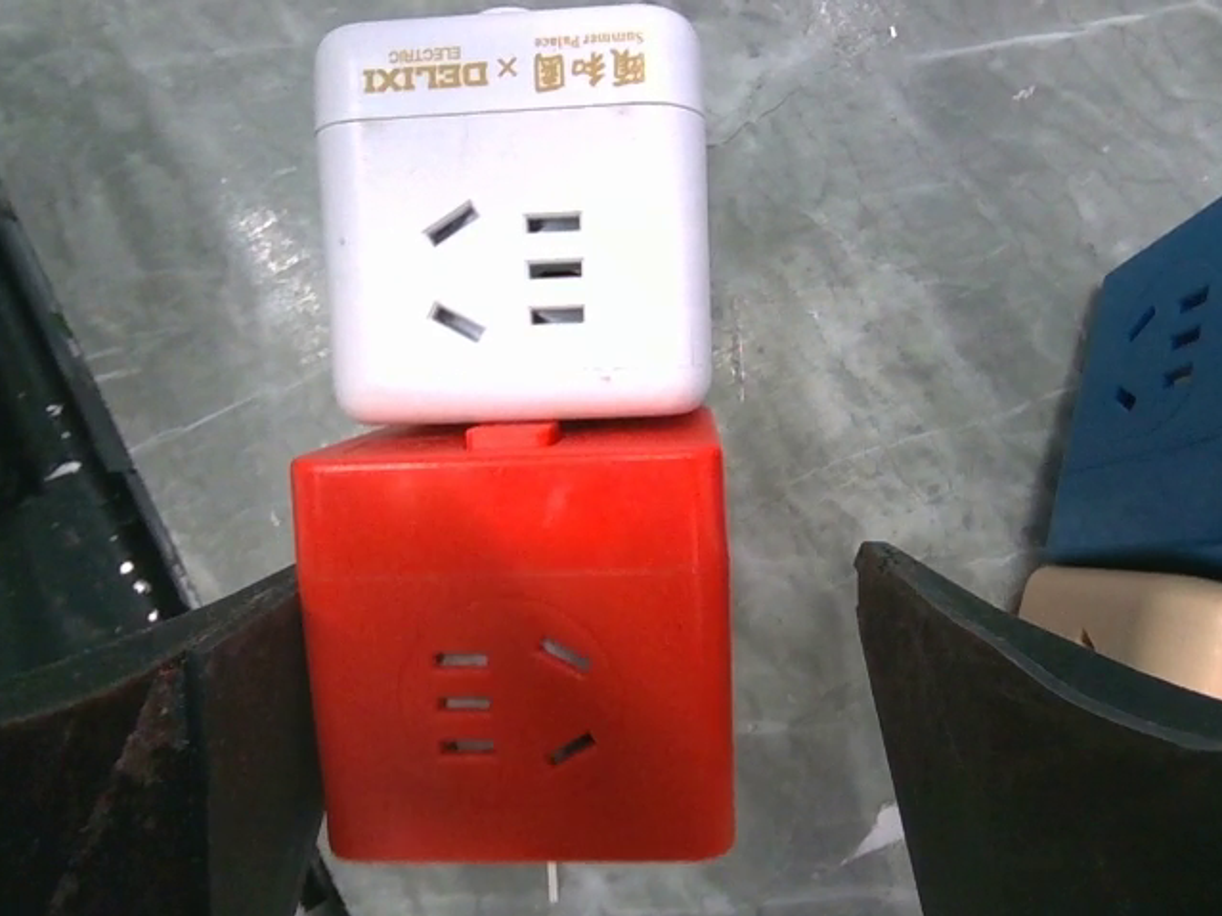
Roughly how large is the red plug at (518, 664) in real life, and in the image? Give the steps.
Actual size ~ 6.0 cm
Endpoints: (503, 425), (532, 862)
Size in pixels = sqrt((532 - 503)**2 + (862 - 425)**2) = 438 px
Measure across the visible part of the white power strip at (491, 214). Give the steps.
Actual size ~ 5.4 cm
Endpoints: (324, 221), (707, 207)
Size in pixels = sqrt((707 - 324)**2 + (221 - 207)**2) = 383 px
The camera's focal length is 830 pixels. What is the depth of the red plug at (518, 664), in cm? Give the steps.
Depth = focal length * actual size / size in pixels = 830 * 6.0 / 438 = 11.4 cm
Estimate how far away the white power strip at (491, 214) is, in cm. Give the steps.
Depth = focal length * actual size / size in pixels = 830 * 5.4 / 383 = 11.7 cm
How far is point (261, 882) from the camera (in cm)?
10.5
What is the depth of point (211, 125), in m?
0.18
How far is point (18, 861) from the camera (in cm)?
6.5
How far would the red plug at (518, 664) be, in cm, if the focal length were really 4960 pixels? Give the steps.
Depth = focal length * actual size / size in pixels = 4960 * 6.0 / 438 = 67.9 cm
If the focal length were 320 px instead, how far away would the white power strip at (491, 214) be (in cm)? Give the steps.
Depth = focal length * actual size / size in pixels = 320 * 5.4 / 383 = 4.5 cm
